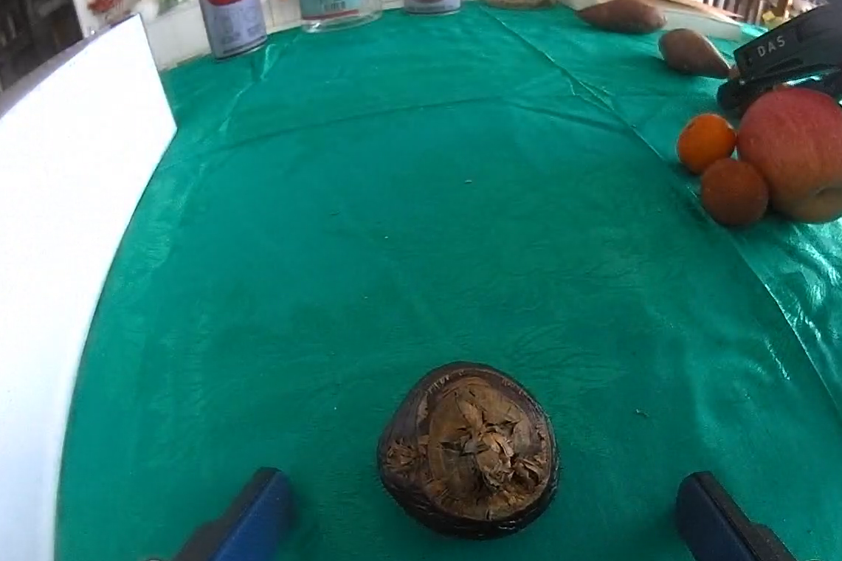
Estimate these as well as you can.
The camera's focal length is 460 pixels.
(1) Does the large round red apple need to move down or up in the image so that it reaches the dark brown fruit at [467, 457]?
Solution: down
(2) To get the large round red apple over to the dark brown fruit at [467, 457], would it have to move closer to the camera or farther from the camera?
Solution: closer
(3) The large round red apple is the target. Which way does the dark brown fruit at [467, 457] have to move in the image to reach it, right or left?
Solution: right
